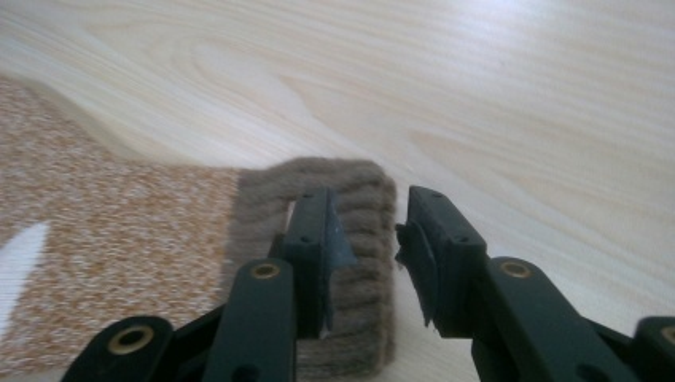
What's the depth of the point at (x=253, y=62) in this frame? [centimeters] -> approximately 21.2 centimeters
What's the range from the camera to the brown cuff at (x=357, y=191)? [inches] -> approximately 6.1 inches
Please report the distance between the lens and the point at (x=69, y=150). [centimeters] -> approximately 20.2 centimeters
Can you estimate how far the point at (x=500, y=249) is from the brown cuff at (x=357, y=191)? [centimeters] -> approximately 7.1 centimeters
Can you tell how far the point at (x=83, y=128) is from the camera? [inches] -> approximately 8.2 inches
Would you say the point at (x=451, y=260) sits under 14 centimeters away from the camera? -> yes
